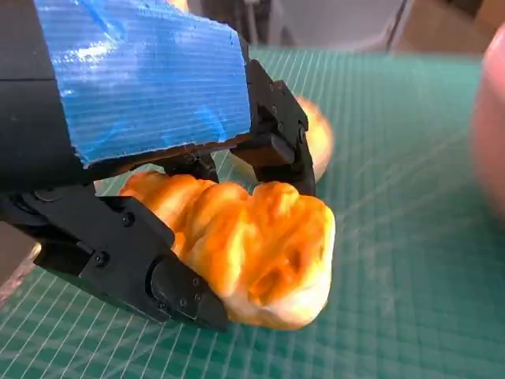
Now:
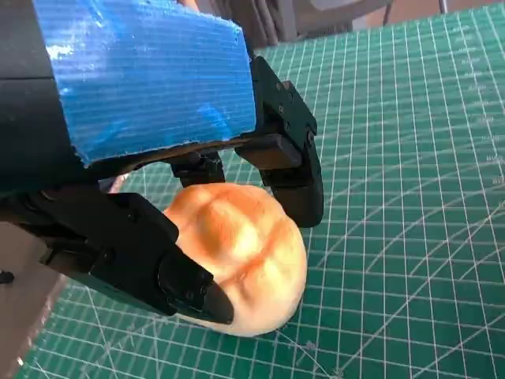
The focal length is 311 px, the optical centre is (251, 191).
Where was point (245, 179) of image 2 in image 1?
hidden
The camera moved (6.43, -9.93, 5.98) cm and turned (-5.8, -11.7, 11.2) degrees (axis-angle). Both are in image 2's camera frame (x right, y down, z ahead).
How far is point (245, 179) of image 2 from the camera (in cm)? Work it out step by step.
Same point in image 1: hidden, so can't triangulate
Estimated depth ≈ 21.9 cm
